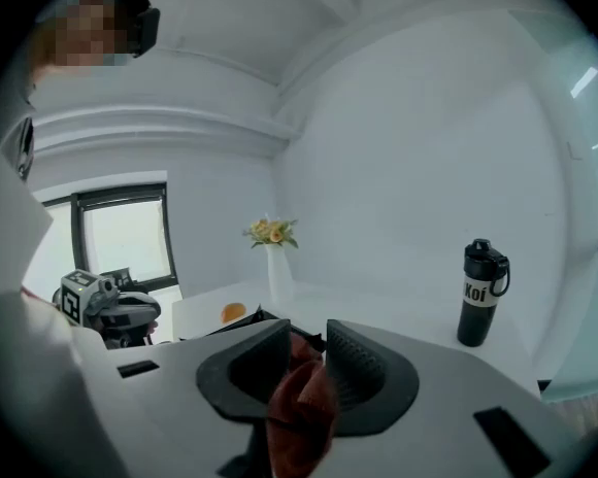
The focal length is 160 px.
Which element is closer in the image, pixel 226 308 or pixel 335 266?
pixel 226 308

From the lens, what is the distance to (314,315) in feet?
1.520

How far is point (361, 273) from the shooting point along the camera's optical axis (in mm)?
981

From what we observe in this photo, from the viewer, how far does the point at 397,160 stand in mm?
709

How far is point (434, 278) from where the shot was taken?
0.644 meters

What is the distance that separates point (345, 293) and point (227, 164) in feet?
4.716

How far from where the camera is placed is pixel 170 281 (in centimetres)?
118.3

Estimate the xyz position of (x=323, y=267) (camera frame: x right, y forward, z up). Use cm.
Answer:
(19.6, 123.3, -23.0)

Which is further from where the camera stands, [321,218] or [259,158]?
[259,158]

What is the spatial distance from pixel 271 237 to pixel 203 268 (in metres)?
1.005

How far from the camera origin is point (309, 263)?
1343 millimetres

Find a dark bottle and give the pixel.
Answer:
[482,295]

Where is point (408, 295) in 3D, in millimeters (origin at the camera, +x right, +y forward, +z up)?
(641, 755, -329)

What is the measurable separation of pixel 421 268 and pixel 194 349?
965mm

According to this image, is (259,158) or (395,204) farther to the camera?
(259,158)

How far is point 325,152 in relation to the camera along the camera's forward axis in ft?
3.488

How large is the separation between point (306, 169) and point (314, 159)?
0.114 m

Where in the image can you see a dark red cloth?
(302, 403)

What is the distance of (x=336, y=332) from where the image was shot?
8.6 centimetres
